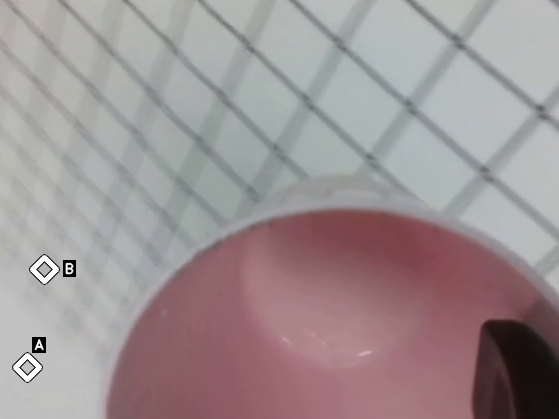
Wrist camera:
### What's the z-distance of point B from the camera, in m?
Somewhere near 0.534 meters.

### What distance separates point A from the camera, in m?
Its depth is about 0.521 meters.

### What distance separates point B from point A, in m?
It's about 0.080 meters.

